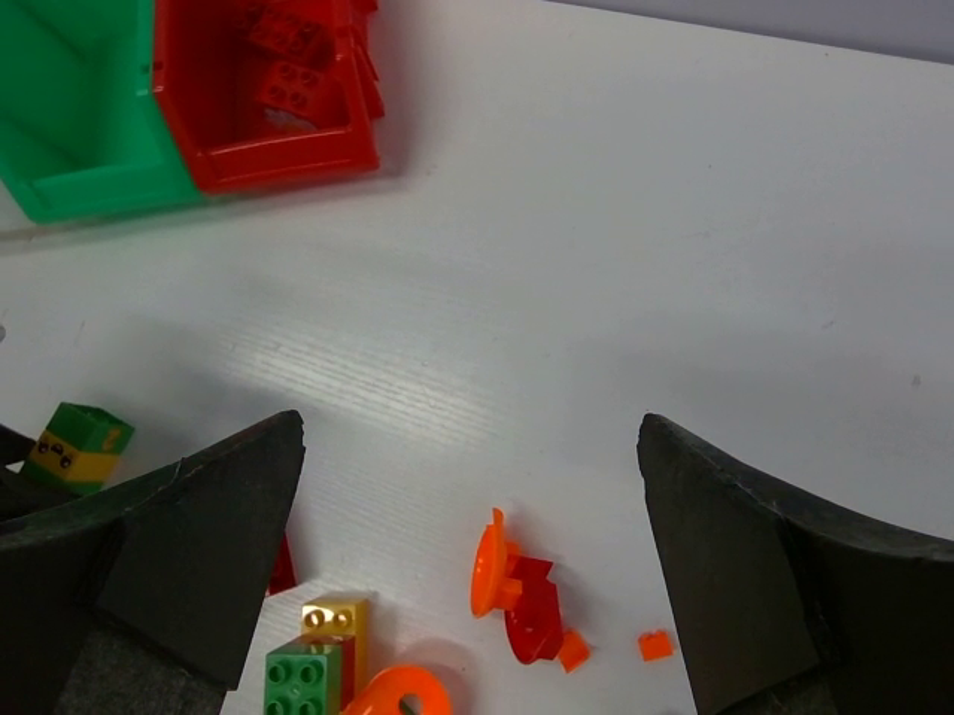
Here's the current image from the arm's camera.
**Which half of the picture would contain the part of the green container at 87,148, left or right, after a flip that keeps the left and right edges where they are? Answer in JSON.**
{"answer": "left"}

**Suppose a fan blew on the green container at 87,148 from the side that faces the centre of the picture. Which way would it get pushed, right or left? Answer in JSON.**
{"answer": "left"}

